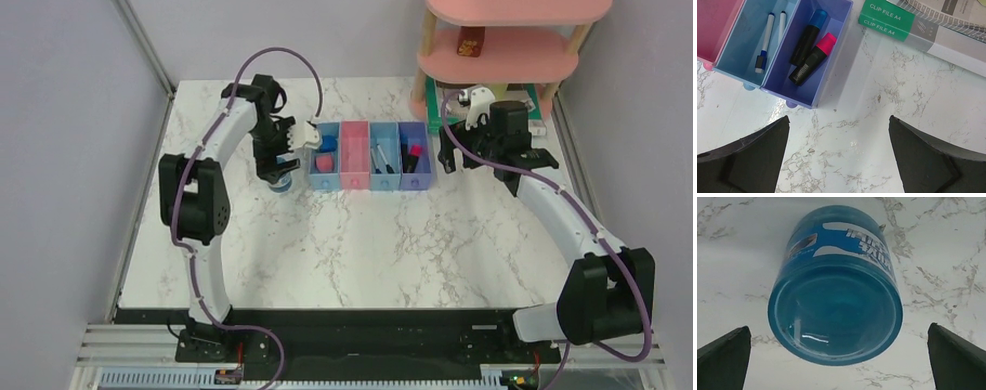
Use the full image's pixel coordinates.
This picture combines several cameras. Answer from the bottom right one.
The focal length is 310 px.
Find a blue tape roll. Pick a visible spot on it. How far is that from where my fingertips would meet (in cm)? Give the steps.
Where the fingertips would meet: at (838, 332), depth ≈ 14.9 cm
Blue tape roll: at (835, 296), depth ≈ 13.9 cm
Ahead = object depth − fingertip depth = 13.9 − 14.9 = -1.0 cm
Right of the fingertips ≈ -0.1 cm
Down from the fingertips ≈ -1.7 cm
Straight-line distance = √(ahead² + right² + down²) = √((-1.0)² + (-0.1)² + (-1.7)²) = 2.0 cm
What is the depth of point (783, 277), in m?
0.134
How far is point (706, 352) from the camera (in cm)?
10.5
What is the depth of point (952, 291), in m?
0.221
